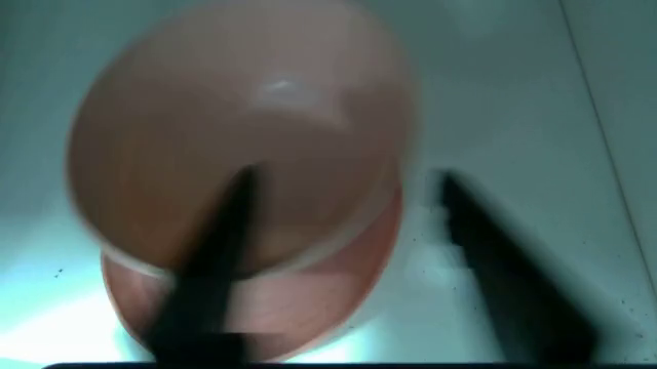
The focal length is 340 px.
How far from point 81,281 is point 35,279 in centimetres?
3.0

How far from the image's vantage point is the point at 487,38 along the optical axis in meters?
0.188

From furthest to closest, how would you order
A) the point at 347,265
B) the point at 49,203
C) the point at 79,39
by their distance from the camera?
the point at 79,39 > the point at 49,203 > the point at 347,265

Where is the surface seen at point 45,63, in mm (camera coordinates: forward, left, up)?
(264, 223, 99)

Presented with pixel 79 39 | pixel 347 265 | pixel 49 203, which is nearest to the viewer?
pixel 347 265

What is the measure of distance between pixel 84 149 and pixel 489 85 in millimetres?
209

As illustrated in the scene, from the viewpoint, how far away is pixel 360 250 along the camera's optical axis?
15.5cm

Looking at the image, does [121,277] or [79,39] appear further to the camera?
[79,39]

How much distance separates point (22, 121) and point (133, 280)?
6.62 inches

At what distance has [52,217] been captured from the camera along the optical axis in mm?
198

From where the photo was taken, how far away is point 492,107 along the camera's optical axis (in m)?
0.194

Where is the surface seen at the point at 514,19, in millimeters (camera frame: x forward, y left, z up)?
(188, -110, 96)

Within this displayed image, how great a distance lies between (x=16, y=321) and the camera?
175 mm

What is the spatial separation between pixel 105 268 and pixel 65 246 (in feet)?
0.109

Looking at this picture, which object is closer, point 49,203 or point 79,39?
point 49,203

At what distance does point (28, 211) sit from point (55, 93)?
9.6 centimetres

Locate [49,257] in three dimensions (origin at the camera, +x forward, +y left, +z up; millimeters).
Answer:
(187, 155, -41)

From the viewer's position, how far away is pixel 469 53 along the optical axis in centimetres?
18.9

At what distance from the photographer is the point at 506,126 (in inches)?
7.62

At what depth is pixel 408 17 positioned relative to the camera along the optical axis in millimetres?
204

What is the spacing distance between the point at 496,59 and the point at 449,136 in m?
0.052

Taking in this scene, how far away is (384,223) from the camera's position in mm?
157
